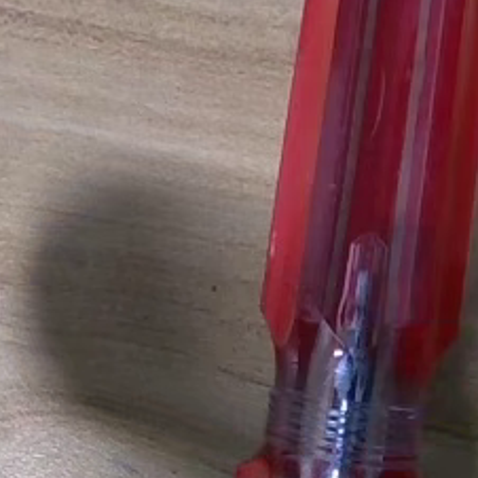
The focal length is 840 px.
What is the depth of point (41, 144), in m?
0.124
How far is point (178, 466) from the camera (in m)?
0.110
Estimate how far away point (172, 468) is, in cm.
11.0
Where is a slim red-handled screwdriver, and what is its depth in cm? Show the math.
Location: (375, 197)
Edges: (268, 261), (461, 285)
Apparent span = sqrt((461 - 268)^2 + (285 - 261)^2) = 194 px
Real span ≈ 2.3 cm
Depth = focal length * real span / apparent span = 840 * 2.3 / 194 = 10.0 cm
